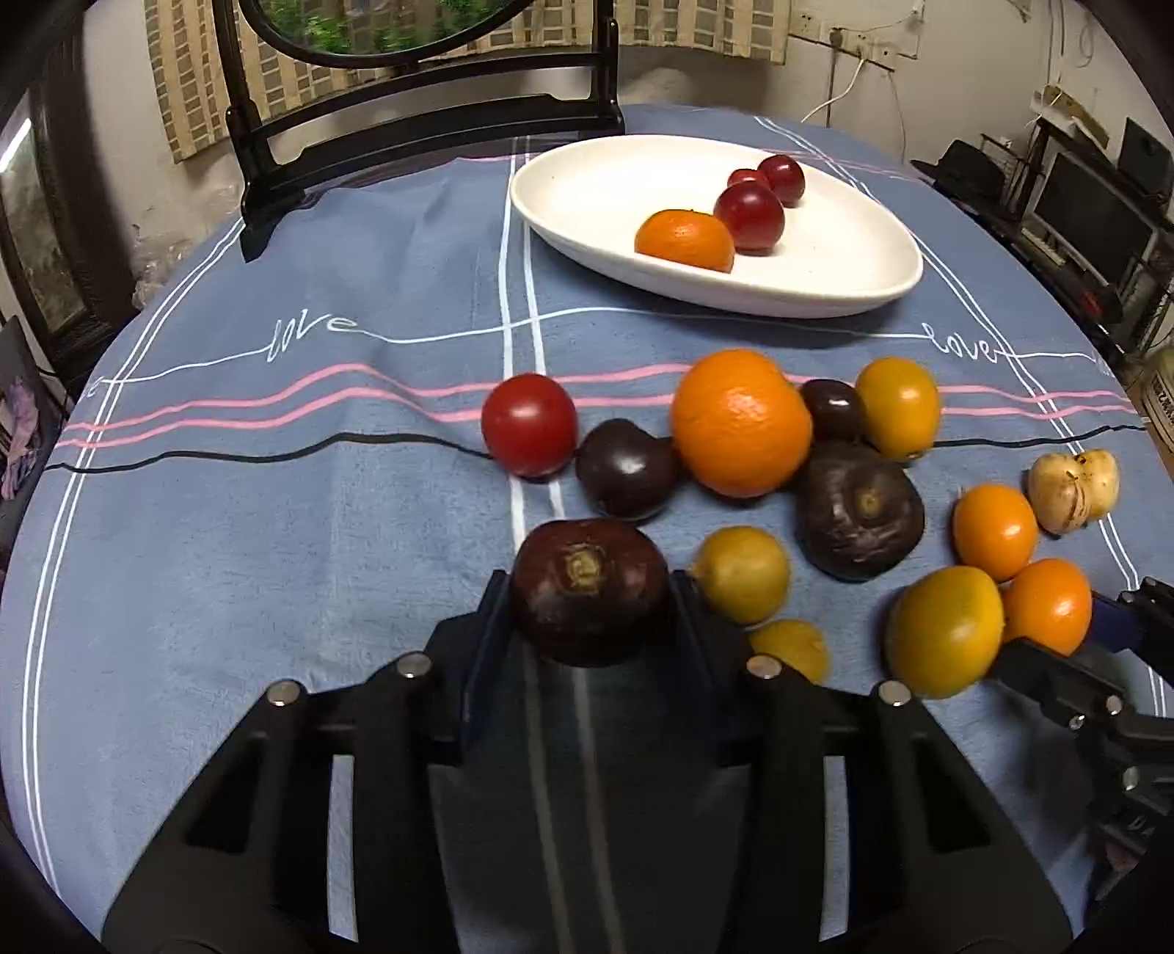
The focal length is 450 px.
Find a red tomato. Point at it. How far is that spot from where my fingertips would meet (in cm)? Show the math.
Where the fingertips would meet: pixel (586, 583), depth ~ 13.1 cm
Red tomato: pixel (529, 424), depth ~ 13.4 cm
Forward = object depth - fingertip depth = 13.4 - 13.1 = 0.3 cm
Right of the fingertips ~ -1.7 cm
Down from the fingertips ~ -4.7 cm
Distance = sqrt(forward**2 + right**2 + down**2) = sqrt(0.3**2 + (-1.7)**2 + (-4.7)**2) = 5.0 cm
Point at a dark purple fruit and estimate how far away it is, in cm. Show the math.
Position in the image: (588, 599)
Opposite edges: (514, 596), (668, 588)
Apparent size = sqrt((668 - 514)**2 + (596 - 588)**2) = 154 px
Actual size ~ 3.9 cm
Distance from the camera = focal length * actual size / apparent size = 450 * 3.9 / 154 = 11.4 cm
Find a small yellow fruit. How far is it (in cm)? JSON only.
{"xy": [742, 575], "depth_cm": 10.8}
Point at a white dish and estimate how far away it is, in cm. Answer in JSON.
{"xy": [587, 197], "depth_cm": 26.1}
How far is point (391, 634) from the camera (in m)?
0.116
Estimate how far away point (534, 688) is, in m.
0.109
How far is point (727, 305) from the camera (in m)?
0.172
